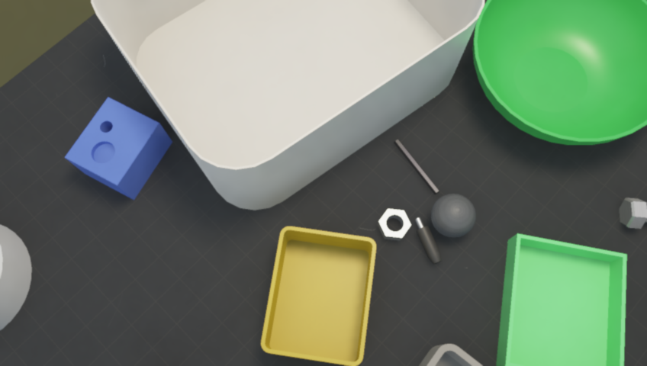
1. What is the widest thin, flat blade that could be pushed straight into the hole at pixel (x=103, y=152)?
~2 centimetres.
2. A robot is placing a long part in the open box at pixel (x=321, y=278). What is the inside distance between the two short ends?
~10 centimetres.
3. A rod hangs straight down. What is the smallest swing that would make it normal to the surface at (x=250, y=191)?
~90 degrees.
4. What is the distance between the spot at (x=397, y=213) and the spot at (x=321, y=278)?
~9 centimetres.
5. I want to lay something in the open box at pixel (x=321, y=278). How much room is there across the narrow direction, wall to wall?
~8 centimetres.
